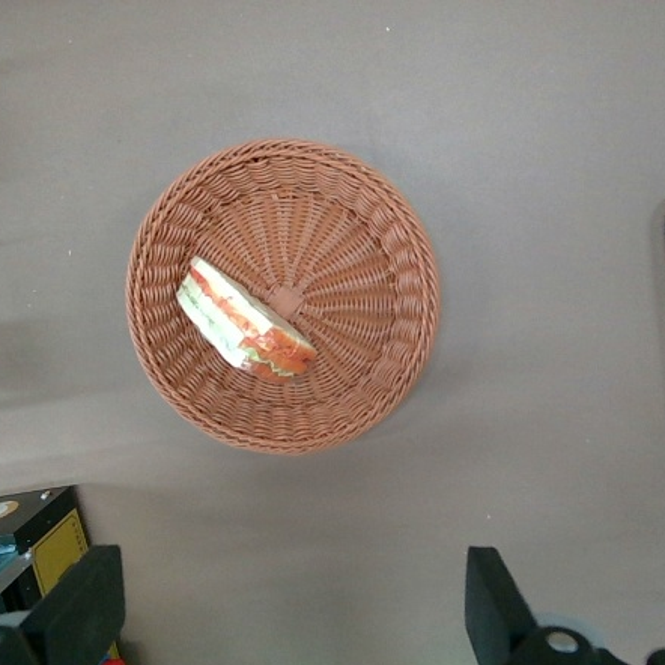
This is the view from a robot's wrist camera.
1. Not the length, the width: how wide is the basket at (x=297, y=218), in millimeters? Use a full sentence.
The real-world width of the basket at (x=297, y=218) is close to 292 mm.
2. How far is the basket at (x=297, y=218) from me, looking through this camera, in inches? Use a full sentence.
The distance between the lens and the basket at (x=297, y=218) is 22.5 in.
